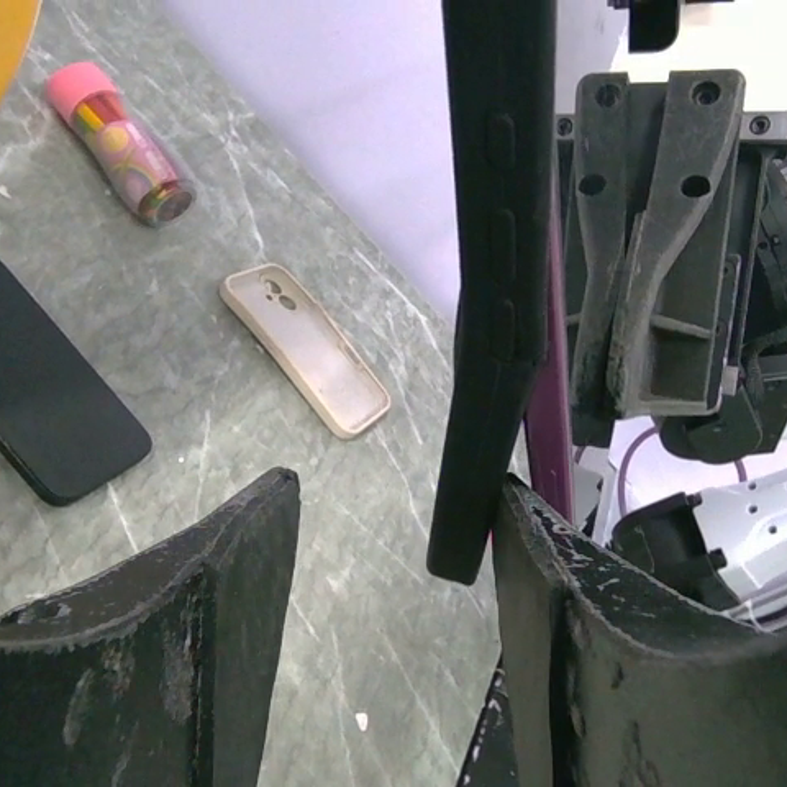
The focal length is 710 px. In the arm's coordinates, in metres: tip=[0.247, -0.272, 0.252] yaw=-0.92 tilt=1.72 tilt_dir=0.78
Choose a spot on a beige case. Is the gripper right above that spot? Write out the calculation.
Beige case: at (268, 299)
Going straight down, the gripper lands at: (393, 480)
Offset right in the image ≈ 0.030 m, ignoring height (the point only appears left of the landing spot because of the viewpoint)
Offset up in the image ≈ 0.377 m
Image right, in the arm's axes = (cos(yaw), sin(yaw)) = (cos(-0.92), sin(-0.92)) = (0.606, -0.796)
Image up, in the arm's axes = (-sin(yaw), cos(yaw)) = (0.796, 0.606)
Move = offset right × image right + offset up × image up = 0.030 × (0.606, -0.796) + 0.377 × (0.796, 0.606) = (0.318, 0.205) m
New position = tip + move = (0.247, -0.272) + (0.318, 0.205) = (0.565, -0.067) m
Distance to move = √(0.318² + 0.205²) = 0.378 m
Lined up (within 0.02 m)? 0.378 ≥ 0.02, so no
